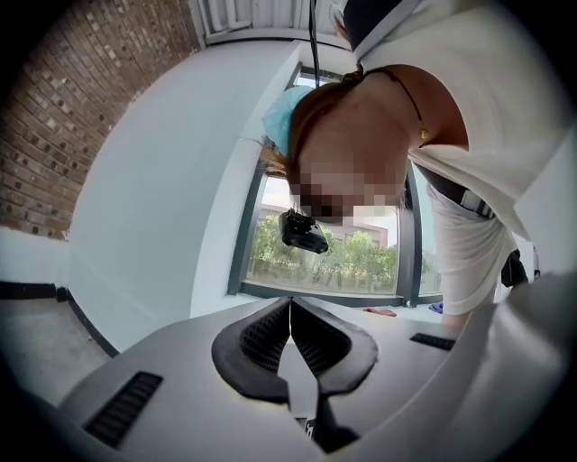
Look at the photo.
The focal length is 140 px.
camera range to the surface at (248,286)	21.3 in
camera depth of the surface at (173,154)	12.7 in
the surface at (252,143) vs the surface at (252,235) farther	the surface at (252,235)
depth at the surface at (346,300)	21.8 in
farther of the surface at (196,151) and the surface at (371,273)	the surface at (371,273)
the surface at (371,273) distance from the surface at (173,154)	41.5 in
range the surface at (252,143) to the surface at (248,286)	23.2 in
